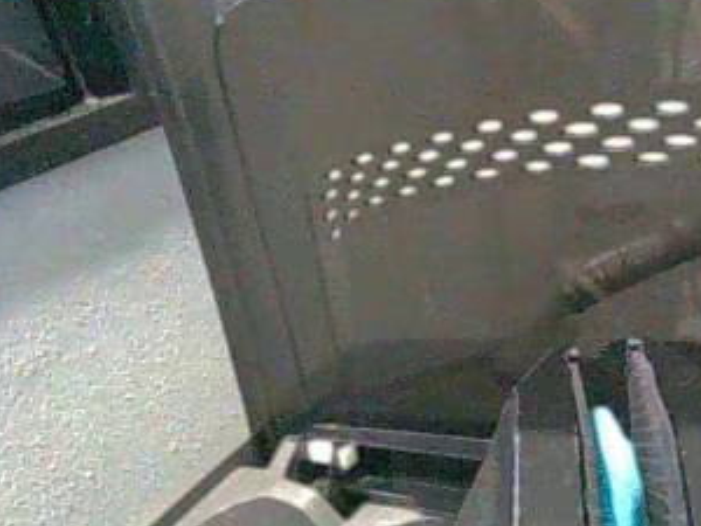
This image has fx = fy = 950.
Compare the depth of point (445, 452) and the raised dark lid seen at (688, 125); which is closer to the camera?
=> Closer: the raised dark lid seen at (688, 125)
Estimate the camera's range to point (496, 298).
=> The depth is 15.9 inches.
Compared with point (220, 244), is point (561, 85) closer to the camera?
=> yes
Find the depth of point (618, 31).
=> The camera is 12.3 inches from point (618, 31).
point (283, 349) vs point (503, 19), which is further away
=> The more distant is point (283, 349).
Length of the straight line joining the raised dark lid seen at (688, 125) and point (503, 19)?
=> My estimate is 3.0 inches.
